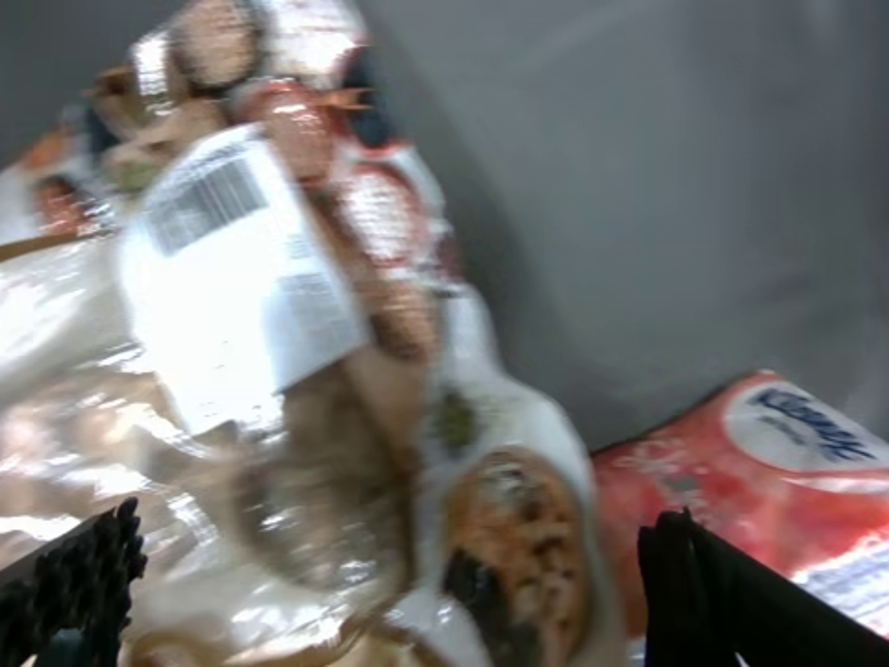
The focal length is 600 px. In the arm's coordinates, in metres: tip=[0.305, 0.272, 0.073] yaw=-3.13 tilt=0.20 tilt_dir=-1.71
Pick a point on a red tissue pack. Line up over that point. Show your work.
Red tissue pack: pixel (797, 501)
Spot straight below the gripper: (382, 474)
Gap right in the image ≈ 0.080 m
Gap up in the image ≈ -0.003 m
Image right, in the arm's axes = (cos(yaw), sin(yaw)) = (cos(-3.13), sin(-3.13)) = (-1.000, -0.012)
Image up, in the arm's axes = (-sin(yaw), cos(yaw)) = (0.012, -1.000)
Move = gap right × image right + gap up × image up = 0.080 × (-1.000, -0.012) + (-0.003) × (0.012, -1.000) = (-0.080, 0.002) m
New position = tip + move = (0.305, 0.272) + (-0.080, 0.002) = (0.225, 0.274) m
Length of the move = √((-0.080)² + 0.002²) = 0.080 m
Already lined up (within 0.02 m)? 0.080 ≥ 0.02, so no
